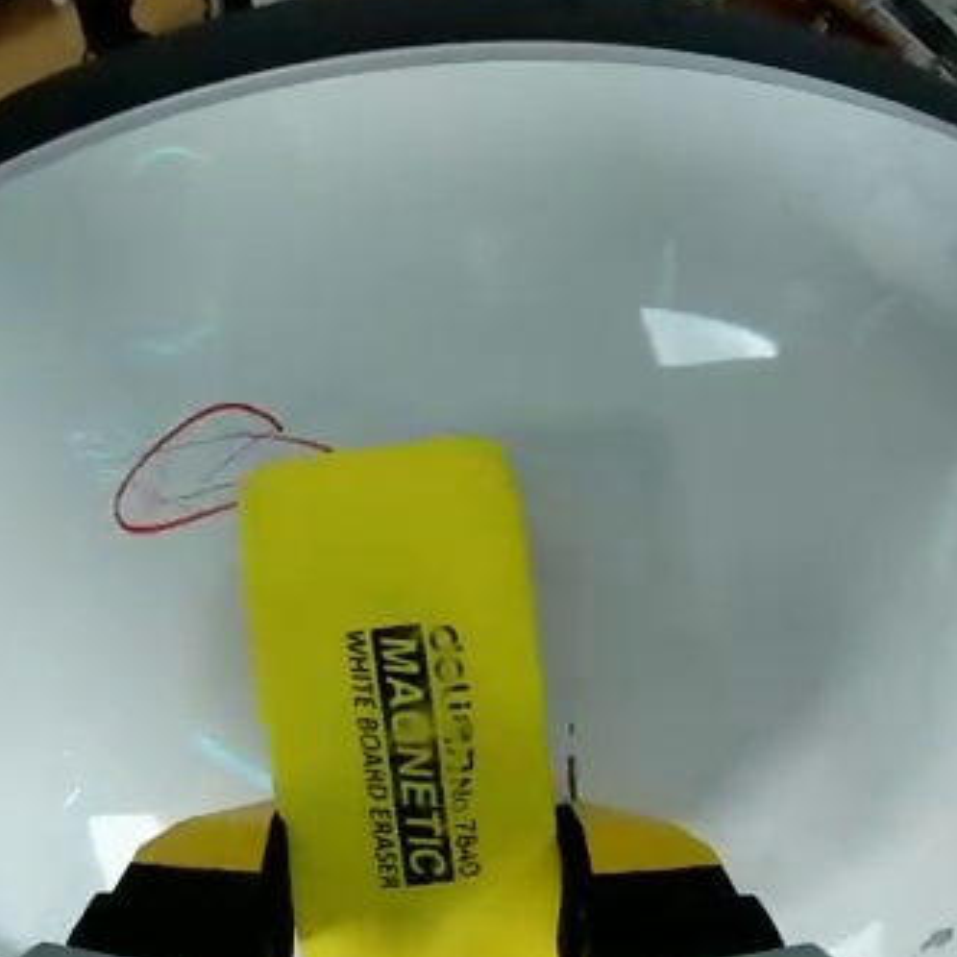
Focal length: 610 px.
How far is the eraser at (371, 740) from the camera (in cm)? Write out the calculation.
Actual size ~ 4.5 cm
Edges: (270, 751), (546, 722)
Size in the image = sqrt((546 - 270)**2 + (751 - 722)**2) = 278 px
Distance = focal length * actual size / size in the image = 610 * 4.5 / 278 = 9.9 cm
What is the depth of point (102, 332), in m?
0.14
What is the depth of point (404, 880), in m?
0.09
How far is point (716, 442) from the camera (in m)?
0.14
